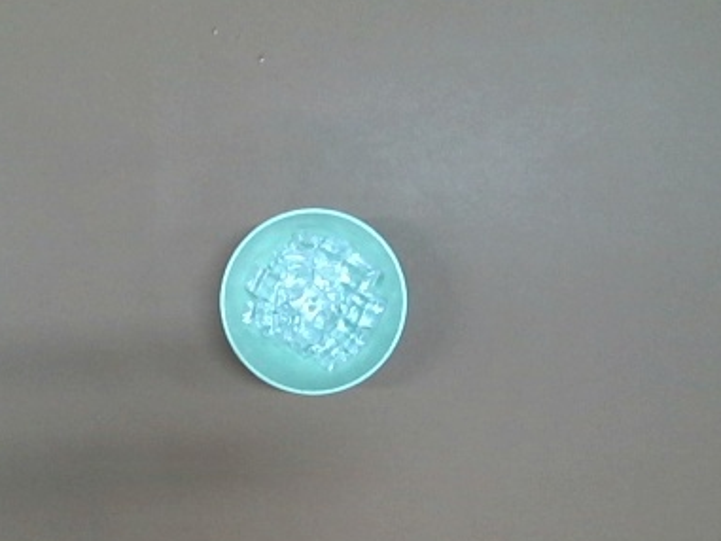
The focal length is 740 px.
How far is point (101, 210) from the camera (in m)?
0.57
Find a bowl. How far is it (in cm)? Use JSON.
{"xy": [315, 282], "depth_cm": 55.3}
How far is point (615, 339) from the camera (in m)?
0.58
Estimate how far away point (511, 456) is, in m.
0.60
